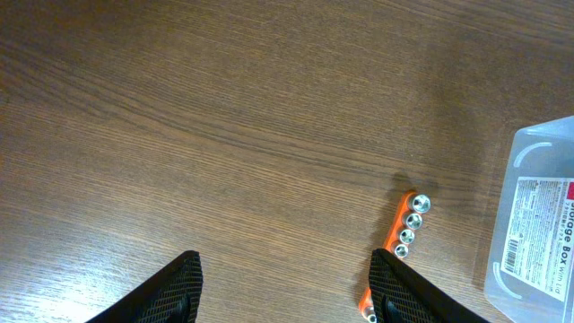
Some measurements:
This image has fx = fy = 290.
[request] To get my fingers lined up with the label at (539, 243), which way and how far do I move sideways? Round it. Say it as you would aloud.
[reply] right: seventeen centimetres
[request] Determine the axial distance between the fingertips and the label at (539, 243). Round it. Say it as you would aloud.
[reply] eight centimetres
